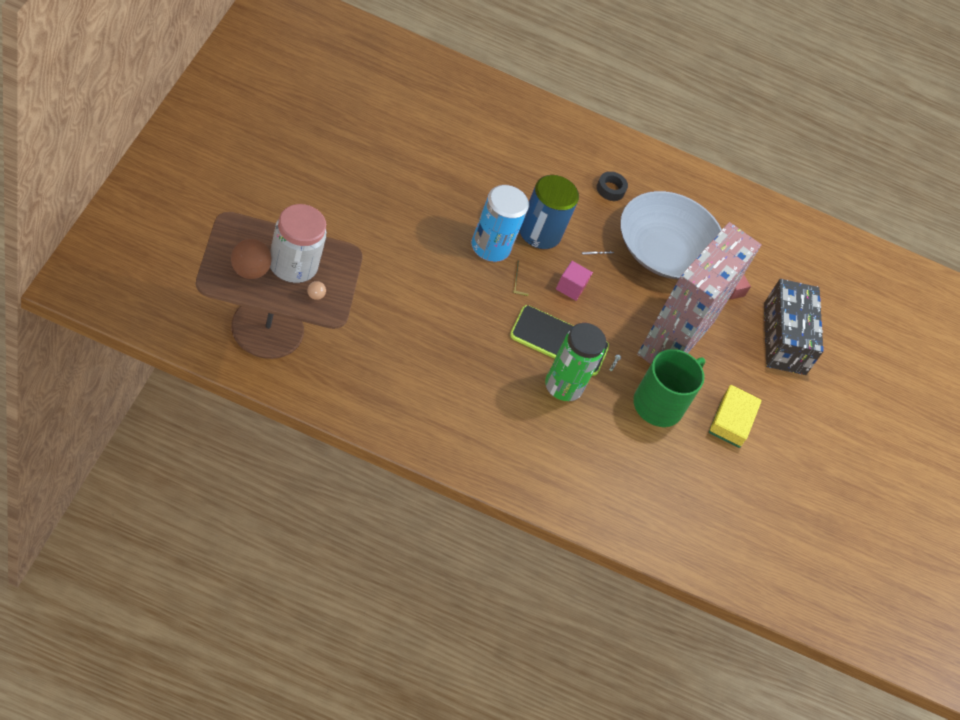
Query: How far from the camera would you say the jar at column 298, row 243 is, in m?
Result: 2.18 metres
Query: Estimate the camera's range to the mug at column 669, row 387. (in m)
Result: 2.50 metres
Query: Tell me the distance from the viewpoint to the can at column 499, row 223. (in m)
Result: 2.48 metres
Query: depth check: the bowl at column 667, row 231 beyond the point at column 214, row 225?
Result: Yes
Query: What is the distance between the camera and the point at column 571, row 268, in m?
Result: 2.55 metres
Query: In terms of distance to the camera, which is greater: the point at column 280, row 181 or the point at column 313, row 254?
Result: The point at column 280, row 181
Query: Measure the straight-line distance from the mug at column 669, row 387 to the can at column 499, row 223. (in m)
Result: 0.37 metres
